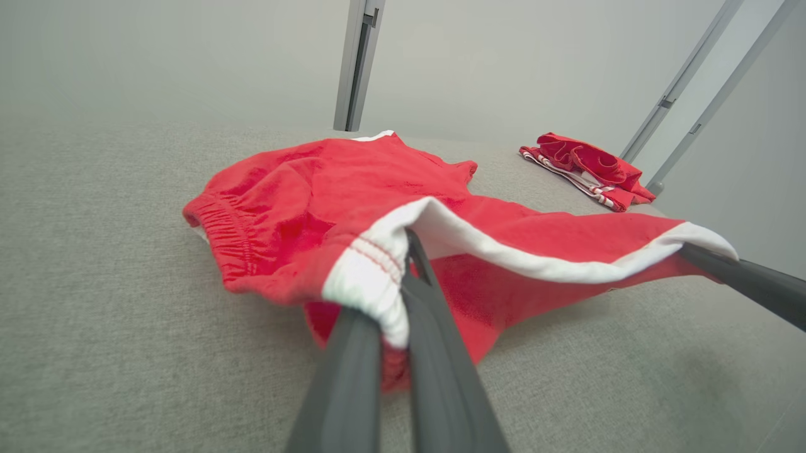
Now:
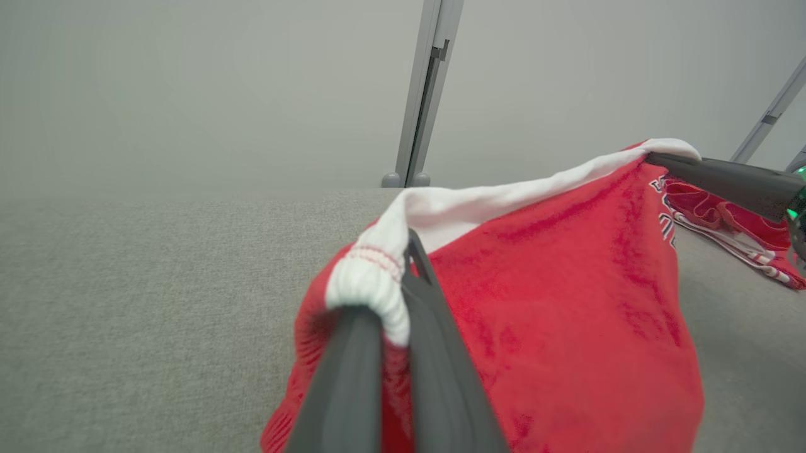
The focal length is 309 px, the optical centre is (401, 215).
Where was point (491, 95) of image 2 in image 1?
[419, 63]
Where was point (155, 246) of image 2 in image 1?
[102, 141]
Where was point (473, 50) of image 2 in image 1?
[401, 19]
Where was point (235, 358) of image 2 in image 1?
[162, 200]
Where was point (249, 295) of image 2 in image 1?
[176, 171]
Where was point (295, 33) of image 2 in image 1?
out of view
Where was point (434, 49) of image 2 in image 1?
[366, 16]
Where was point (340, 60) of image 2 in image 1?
[278, 18]
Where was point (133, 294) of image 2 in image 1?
[85, 165]
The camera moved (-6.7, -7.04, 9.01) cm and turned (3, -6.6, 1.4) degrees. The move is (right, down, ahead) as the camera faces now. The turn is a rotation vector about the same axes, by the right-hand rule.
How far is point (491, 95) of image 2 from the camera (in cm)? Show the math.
In image 1: (419, 63)
Lens distortion: small
Without the rotation = (419, 63) rotated by (-3, 6.6, -1.4) degrees = (451, 80)
Disparity in x = 451 - 491 = -40 px
Pixels from centre = 451 - 401 = 50 px
Depth = (focal length * move right - pixels from centre * move ahead) / disparity = (309 * (-6.7) - 50 * 9.01) / (-40) = (-2070.3 - 450.5) / (-40) = -2520.8 / (-40) = 63.0 cm
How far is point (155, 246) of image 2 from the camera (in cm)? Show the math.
In image 1: (102, 141)
Lens distortion: too large to triangulate
Estimated depth ~ 22.3 cm
